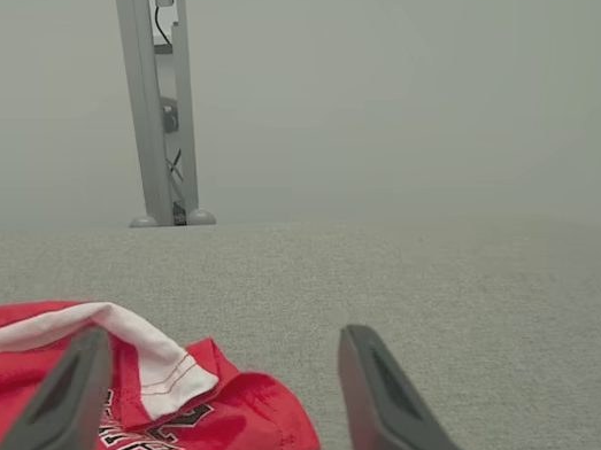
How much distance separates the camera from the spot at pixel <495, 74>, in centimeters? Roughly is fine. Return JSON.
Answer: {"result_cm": 73}
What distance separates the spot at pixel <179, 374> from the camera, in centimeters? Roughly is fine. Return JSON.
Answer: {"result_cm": 22}
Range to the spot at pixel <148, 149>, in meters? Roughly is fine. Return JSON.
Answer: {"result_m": 0.71}
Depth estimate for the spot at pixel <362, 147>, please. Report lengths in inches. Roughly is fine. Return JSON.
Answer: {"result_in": 30}
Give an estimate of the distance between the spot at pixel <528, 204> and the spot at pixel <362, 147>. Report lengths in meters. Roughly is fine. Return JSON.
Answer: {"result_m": 0.25}
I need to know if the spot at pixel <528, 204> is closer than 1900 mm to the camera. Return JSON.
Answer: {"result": true}
